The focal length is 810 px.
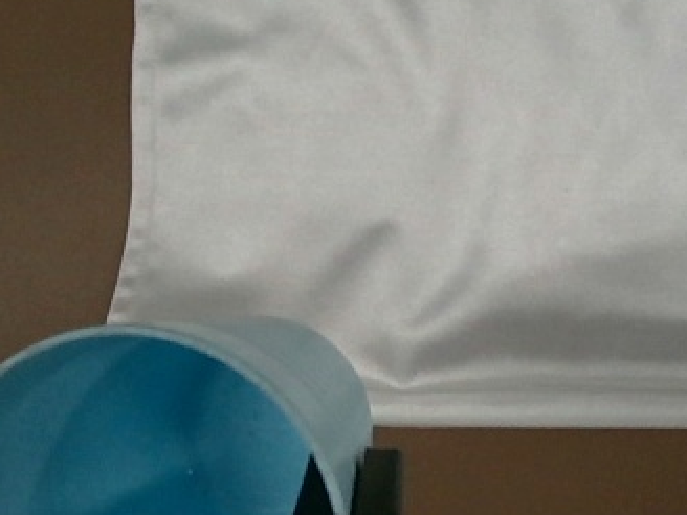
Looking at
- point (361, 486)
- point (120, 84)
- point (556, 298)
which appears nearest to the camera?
point (361, 486)

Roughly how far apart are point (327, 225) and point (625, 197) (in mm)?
139

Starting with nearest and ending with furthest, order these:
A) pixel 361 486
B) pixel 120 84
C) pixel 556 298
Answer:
pixel 361 486, pixel 556 298, pixel 120 84

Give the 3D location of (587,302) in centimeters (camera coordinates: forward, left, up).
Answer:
(36.8, -11.3, -2.1)

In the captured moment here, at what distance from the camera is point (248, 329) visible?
165 millimetres

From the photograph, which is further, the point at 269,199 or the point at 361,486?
the point at 269,199

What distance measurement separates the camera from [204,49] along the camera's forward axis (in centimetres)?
39.3

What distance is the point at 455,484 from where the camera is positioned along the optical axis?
385 mm

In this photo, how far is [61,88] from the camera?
407 millimetres

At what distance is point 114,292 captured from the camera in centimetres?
40.6

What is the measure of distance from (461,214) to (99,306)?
182mm

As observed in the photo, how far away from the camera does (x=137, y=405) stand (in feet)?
0.64

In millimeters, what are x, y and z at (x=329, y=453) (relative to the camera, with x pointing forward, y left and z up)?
(142, 2, -33)

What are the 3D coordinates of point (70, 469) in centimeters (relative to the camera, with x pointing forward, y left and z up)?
(18.0, 5.8, -4.5)

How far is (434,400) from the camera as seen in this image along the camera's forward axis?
38.1 cm

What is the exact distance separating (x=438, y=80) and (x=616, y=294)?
12.9cm

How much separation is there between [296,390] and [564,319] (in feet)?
0.83

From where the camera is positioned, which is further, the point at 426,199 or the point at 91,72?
the point at 91,72

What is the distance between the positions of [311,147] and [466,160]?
0.242 feet

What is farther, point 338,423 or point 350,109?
point 350,109

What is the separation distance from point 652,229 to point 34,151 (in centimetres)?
30.0

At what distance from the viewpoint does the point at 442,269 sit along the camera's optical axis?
0.38 meters

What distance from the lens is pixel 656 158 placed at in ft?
1.19
